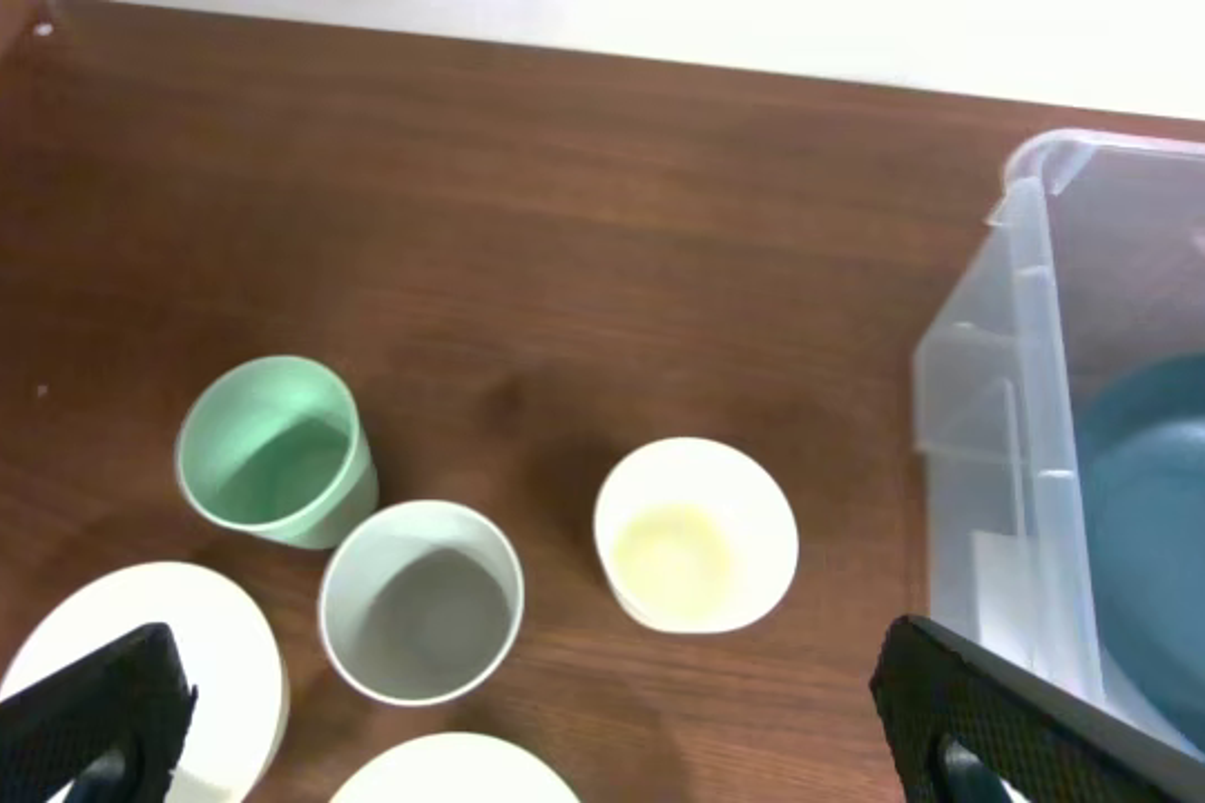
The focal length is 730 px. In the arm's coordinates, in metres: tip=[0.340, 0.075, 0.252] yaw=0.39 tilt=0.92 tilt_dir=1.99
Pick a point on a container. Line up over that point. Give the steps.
Container: pixel (1105, 286)
Where the gripper would land: (560, 733)
Offset right in the picture ≈ 0.265 m
Offset up in the picture ≈ 0.196 m
Picture right, in the arm's axes = (cos(yaw), sin(yaw)) = (cos(0.39), sin(0.39)) = (0.925, 0.380)
Picture up, in the arm's axes = (-sin(yaw), cos(yaw)) = (-0.380, 0.925)
Move = offset right × picture right + offset up × picture up = 0.265 × (0.925, 0.380) + 0.196 × (-0.380, 0.925) = (0.171, 0.282) m
Goal = tip + move = (0.340, 0.075) + (0.171, 0.282) = (0.511, 0.357) m
Length of the move = √(0.171² + 0.282²) = 0.330 m
Lined up before moving (within 0.02 m)? 0.330 ≥ 0.02, so no
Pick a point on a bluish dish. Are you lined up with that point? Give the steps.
Bluish dish: pixel (1165, 427)
Where the gripper would land: (560, 733)
Offset right in the picture ≈ 0.300 m
Offset up in the picture ≈ 0.138 m
Picture right, in the arm's axes = (cos(yaw), sin(yaw)) = (cos(0.39), sin(0.39)) = (0.925, 0.380)
Picture up, in the arm's axes = (-sin(yaw), cos(yaw)) = (-0.380, 0.925)
Move = offset right × picture right + offset up × picture up = 0.300 × (0.925, 0.380) + 0.138 × (-0.380, 0.925) = (0.225, 0.242) m
Goal = tip + move = (0.340, 0.075) + (0.225, 0.242) = (0.565, 0.317) m
Length of the move = √(0.225² + 0.242²) = 0.330 m
Lined up (within 0.02 m)? 0.330 ≥ 0.02, so no
